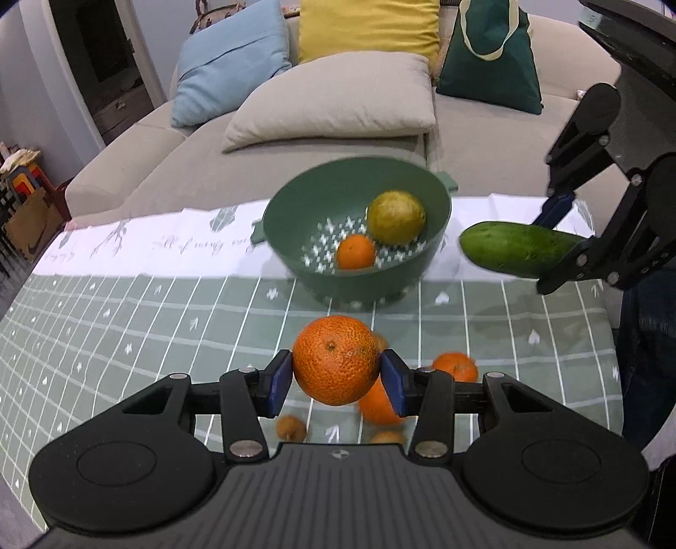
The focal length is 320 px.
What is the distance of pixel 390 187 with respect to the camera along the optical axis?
38.2cm

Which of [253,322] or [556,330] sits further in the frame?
[253,322]

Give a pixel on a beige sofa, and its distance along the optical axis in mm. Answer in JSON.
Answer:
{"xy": [310, 156], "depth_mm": 550}

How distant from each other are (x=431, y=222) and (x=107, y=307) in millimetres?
485

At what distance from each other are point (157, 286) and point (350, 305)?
11.28 inches

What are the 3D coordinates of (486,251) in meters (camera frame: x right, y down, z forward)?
(0.092, -0.019, 0.182)

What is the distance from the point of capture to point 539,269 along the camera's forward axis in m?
0.178

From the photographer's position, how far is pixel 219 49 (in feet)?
2.538

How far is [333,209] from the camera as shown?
0.409 metres

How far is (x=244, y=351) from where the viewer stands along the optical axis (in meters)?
0.316

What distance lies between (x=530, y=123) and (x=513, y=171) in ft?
0.736

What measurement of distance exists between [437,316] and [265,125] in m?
0.494

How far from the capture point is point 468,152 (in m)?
0.486

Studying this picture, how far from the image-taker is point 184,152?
72.1cm

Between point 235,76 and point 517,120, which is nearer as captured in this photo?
point 517,120

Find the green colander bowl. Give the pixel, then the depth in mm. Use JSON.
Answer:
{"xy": [295, 202], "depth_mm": 370}

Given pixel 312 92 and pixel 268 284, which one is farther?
pixel 312 92

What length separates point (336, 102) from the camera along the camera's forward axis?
1.701 feet

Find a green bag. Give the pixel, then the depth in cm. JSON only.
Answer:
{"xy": [490, 54], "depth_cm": 47.4}

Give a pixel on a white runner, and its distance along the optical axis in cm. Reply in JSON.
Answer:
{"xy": [148, 249], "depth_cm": 46.9}

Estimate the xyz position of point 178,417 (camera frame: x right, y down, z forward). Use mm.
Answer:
(-42, 35, 68)
